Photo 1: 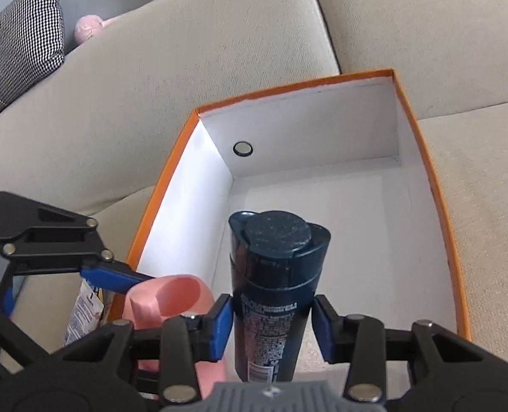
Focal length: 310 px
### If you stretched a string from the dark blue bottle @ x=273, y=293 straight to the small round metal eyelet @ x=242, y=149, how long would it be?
Somewhere around 312 millimetres.

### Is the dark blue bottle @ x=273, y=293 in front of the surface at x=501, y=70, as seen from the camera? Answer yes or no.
Yes

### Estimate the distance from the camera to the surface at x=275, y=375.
Maybe 128 millimetres.

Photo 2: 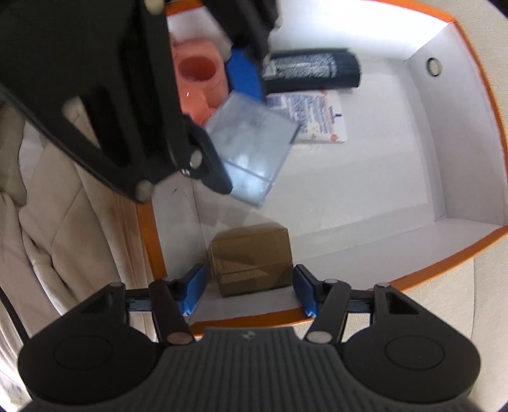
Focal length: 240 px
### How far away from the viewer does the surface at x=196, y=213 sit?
197 millimetres or so.

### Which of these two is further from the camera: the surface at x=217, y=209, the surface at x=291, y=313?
The farther one is the surface at x=217, y=209.

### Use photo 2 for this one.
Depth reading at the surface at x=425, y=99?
The depth is 200 millimetres.

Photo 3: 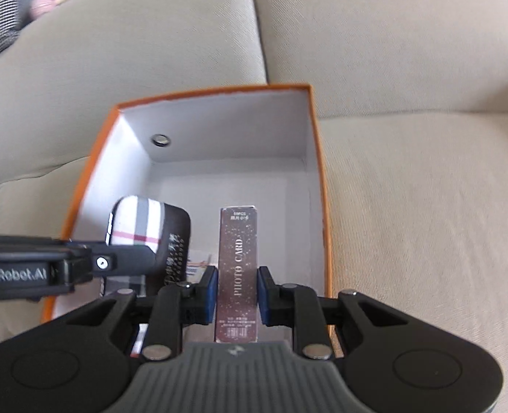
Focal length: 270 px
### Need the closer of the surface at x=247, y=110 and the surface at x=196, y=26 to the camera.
The surface at x=247, y=110 is the nearer one.

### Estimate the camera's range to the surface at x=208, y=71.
377 millimetres, roughly.

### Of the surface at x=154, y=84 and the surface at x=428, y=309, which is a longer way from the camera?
Farther: the surface at x=154, y=84

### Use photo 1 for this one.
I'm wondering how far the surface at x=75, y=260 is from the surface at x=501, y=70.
My estimate is 611 millimetres.

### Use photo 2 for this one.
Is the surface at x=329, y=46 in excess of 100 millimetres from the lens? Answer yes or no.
Yes

